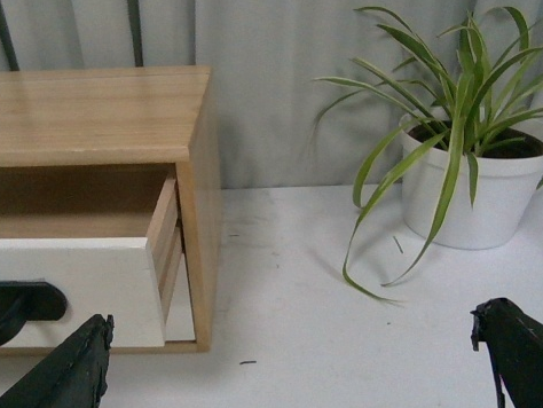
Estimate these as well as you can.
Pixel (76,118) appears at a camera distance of 37.5 cm.
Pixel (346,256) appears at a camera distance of 54.9 cm.
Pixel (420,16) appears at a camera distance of 58.8 cm.
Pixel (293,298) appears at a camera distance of 49.1 cm.
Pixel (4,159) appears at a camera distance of 31.2 cm.
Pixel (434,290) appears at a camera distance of 50.4 cm.
